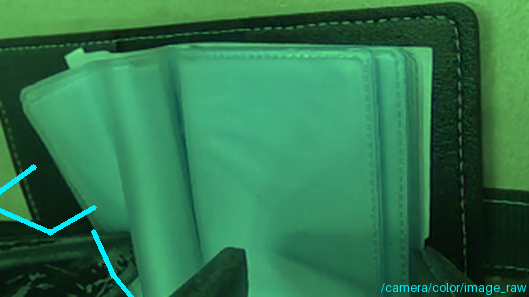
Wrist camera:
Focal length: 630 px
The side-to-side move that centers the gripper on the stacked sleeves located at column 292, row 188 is 9 mm to the left.
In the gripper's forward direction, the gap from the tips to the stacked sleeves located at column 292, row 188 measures 15 mm.
